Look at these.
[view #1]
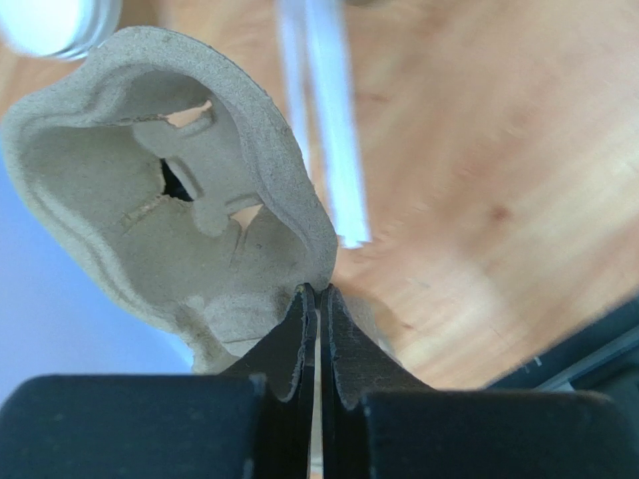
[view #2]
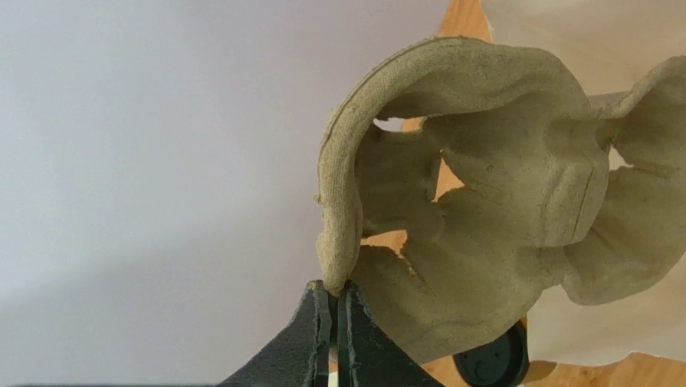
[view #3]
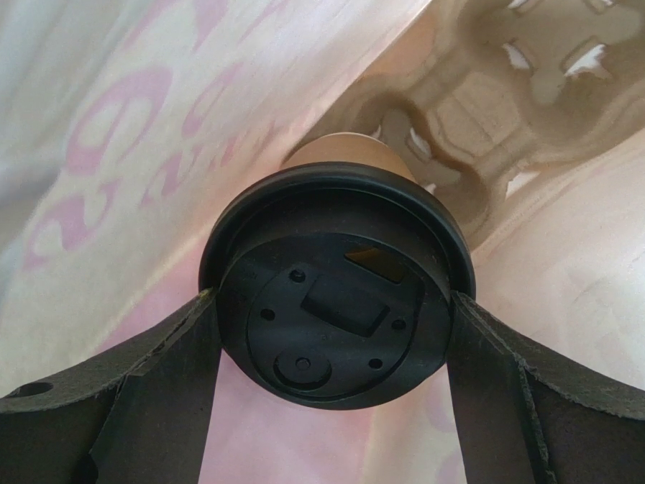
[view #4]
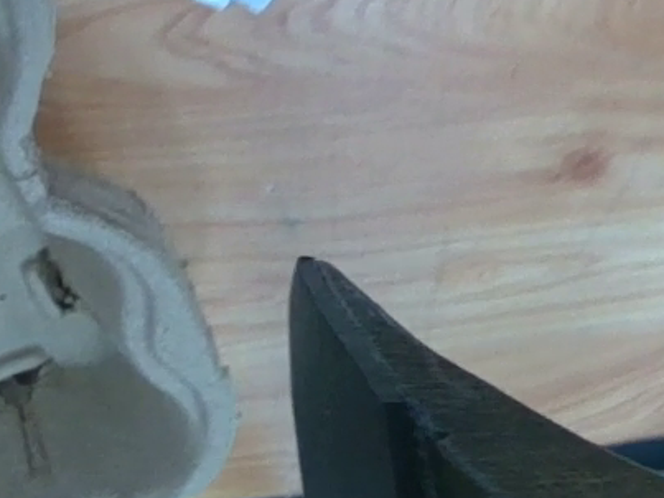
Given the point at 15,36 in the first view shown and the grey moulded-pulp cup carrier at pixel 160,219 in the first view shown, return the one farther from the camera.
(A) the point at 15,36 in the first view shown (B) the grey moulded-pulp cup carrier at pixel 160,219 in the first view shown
A
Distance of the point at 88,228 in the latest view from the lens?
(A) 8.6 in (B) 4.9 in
A
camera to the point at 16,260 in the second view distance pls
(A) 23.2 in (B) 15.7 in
A
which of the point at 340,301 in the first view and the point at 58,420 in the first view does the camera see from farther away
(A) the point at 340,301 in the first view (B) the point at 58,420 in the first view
A
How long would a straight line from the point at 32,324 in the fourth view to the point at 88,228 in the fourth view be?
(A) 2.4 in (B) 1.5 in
A
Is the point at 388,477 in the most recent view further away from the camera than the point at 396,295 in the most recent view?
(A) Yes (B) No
B
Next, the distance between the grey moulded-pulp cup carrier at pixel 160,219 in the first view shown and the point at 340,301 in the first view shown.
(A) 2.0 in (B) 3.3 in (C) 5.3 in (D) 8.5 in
B
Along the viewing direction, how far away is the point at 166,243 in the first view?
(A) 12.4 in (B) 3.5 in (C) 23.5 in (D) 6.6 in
D
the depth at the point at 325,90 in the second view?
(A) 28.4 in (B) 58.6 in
A
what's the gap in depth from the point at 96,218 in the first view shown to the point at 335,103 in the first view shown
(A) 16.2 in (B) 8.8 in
B
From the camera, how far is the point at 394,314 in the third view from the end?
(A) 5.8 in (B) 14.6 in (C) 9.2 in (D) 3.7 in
A
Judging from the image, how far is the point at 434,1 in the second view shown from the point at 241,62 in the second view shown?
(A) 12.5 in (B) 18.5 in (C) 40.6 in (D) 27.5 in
A
